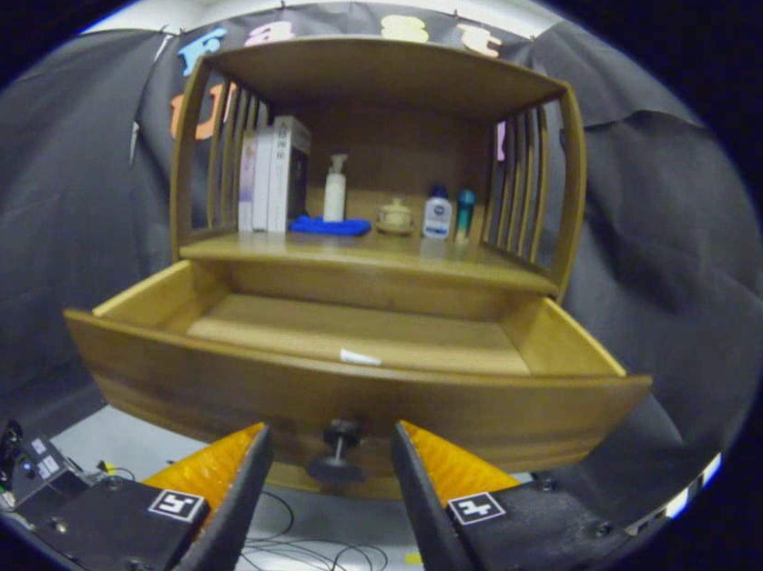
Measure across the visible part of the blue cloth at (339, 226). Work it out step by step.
Actual size ≈ 14.7 cm
Edge pixels: (292, 223), (370, 228)
Size in the image = √((370 - 292)² + (228 - 223)²) = 78 px
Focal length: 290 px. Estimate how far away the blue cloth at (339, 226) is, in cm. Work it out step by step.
Depth = focal length × actual size / size in the image = 290 × 14.7 / 78 = 54.7 cm
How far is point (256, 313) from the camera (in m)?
0.45
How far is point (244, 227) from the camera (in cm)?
52.4
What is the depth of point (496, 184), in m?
0.50
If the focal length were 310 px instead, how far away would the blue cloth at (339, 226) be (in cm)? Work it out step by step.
Depth = focal length × actual size / size in the image = 310 × 14.7 / 78 = 58.4 cm
